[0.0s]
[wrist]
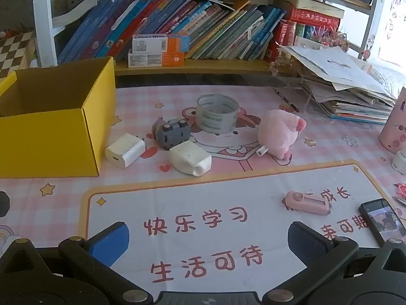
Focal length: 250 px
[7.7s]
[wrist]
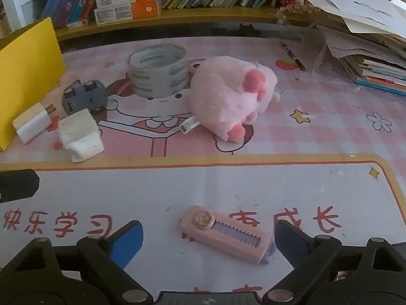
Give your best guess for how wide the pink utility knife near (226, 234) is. about 2.6 cm
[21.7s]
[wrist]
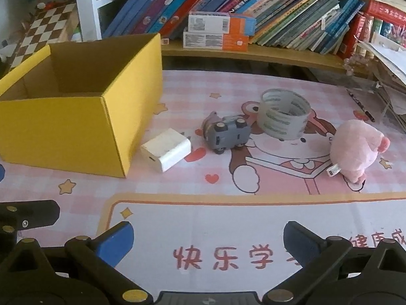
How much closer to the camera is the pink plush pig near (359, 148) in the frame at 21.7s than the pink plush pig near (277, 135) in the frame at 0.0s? 12.2 cm
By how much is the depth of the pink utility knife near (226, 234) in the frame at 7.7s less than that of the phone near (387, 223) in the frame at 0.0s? 14.2 cm
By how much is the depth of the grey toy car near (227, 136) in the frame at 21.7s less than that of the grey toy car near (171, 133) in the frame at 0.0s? 7.9 cm
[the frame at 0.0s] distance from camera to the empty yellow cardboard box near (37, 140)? about 28.6 cm
